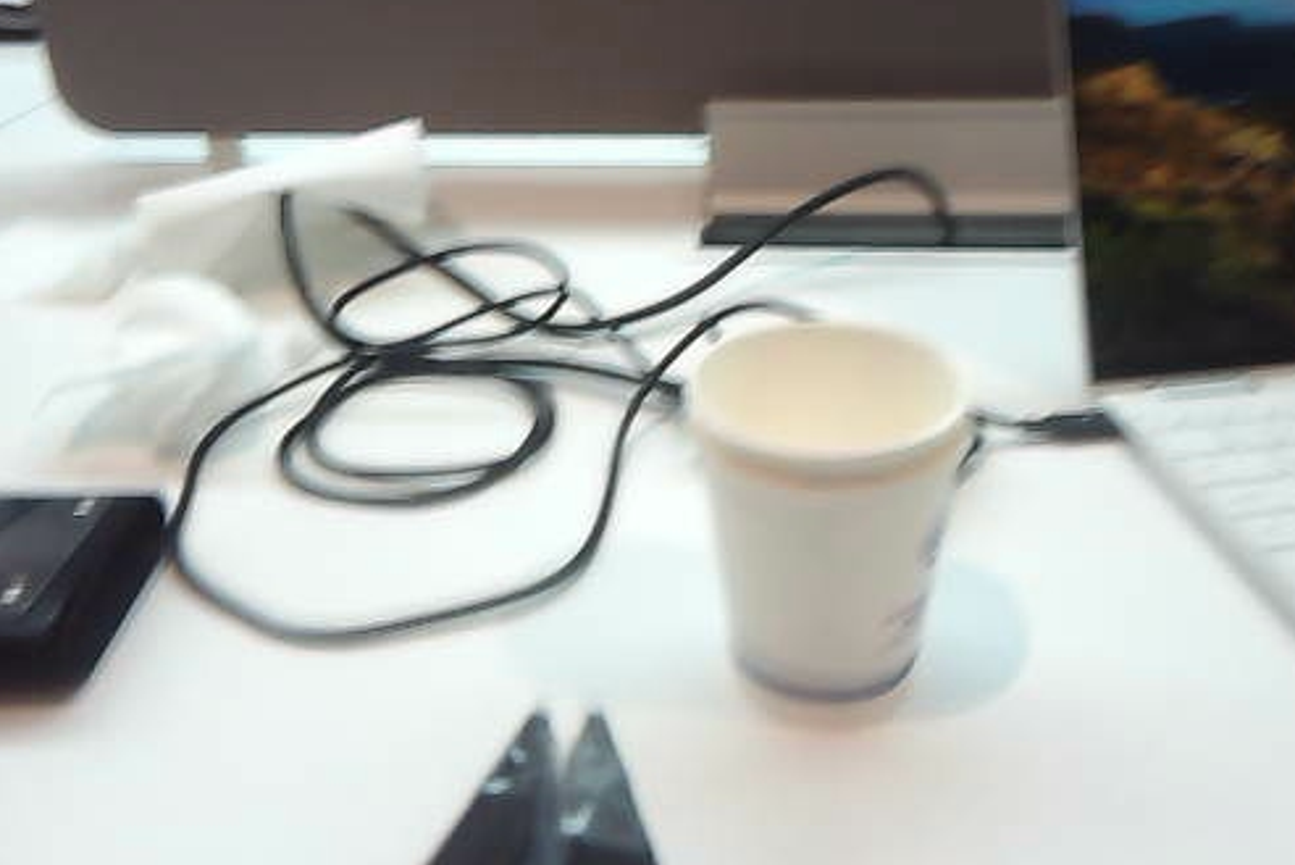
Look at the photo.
Input: Range to the paper cup, in centimetres? Answer in a sentence.
Output: Measured from the camera, the paper cup is 28.4 centimeters away.
Input: length the paper cup please
Give it in centimetres. Answer in a sentence.
Output: The span of the paper cup along its longest direction is 10.1 centimeters.
Input: Is the width of the paper cup above 8 centimeters? Answer yes or no.
Output: No.
